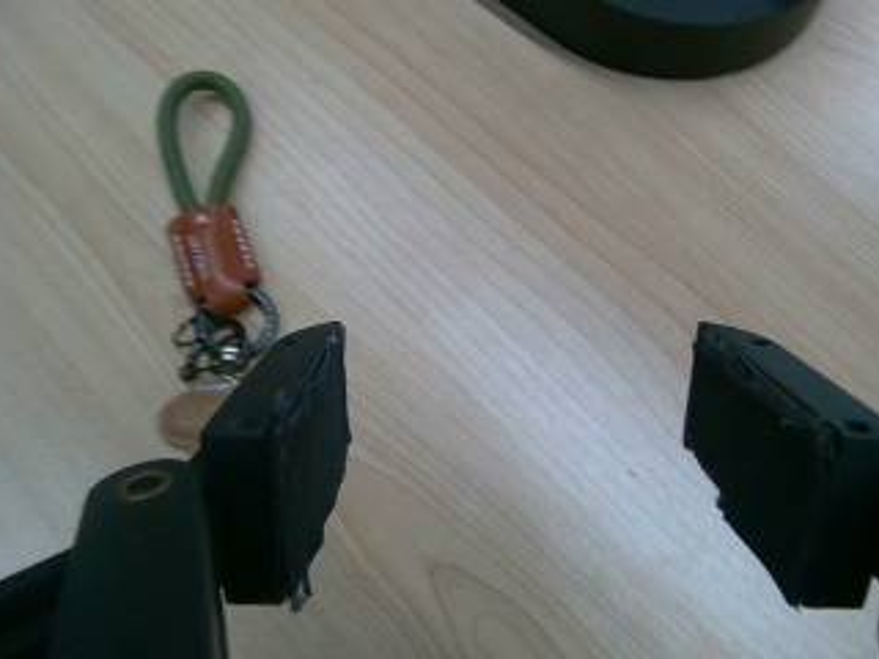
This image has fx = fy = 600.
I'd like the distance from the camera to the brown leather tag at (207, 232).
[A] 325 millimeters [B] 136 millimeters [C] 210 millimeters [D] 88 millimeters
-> [C] 210 millimeters
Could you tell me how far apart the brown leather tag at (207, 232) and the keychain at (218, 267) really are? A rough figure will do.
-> 15 millimeters
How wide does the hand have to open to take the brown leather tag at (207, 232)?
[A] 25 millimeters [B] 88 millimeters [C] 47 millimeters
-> [A] 25 millimeters
